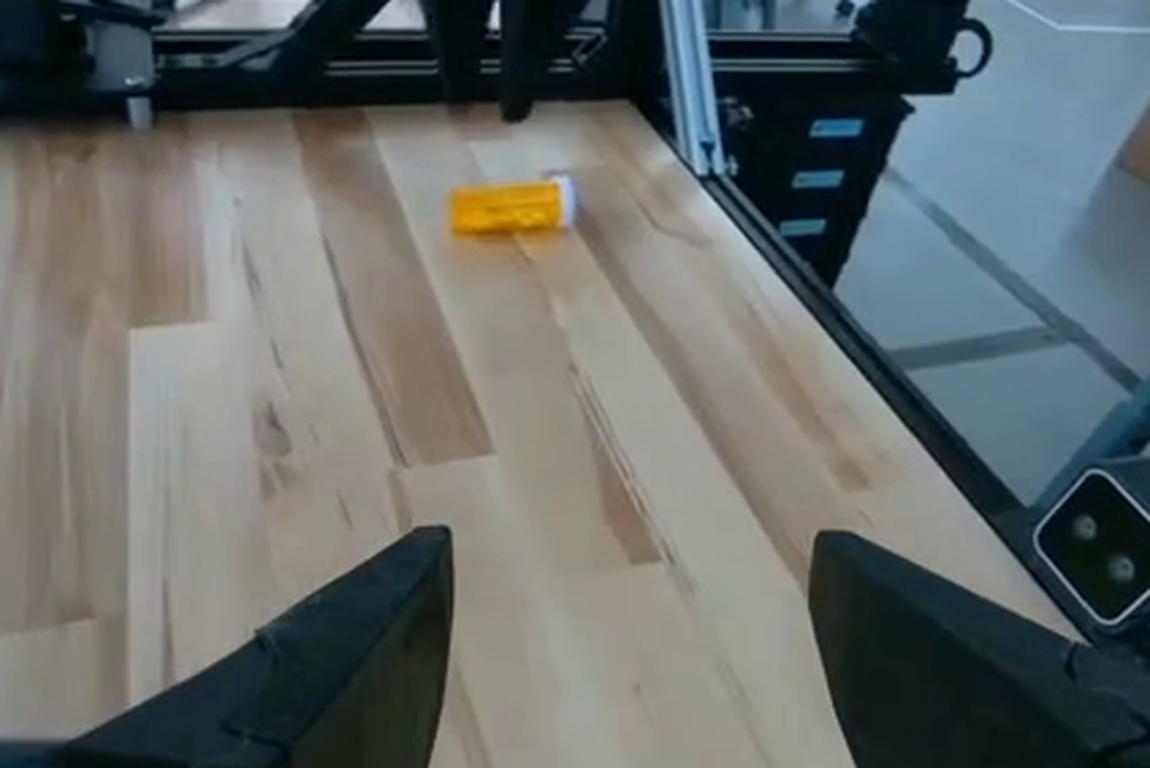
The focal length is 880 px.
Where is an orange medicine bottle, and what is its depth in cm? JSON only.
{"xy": [524, 207], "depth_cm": 45.2}
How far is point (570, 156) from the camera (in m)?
0.53
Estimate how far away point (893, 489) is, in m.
0.35
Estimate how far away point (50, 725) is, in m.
0.24
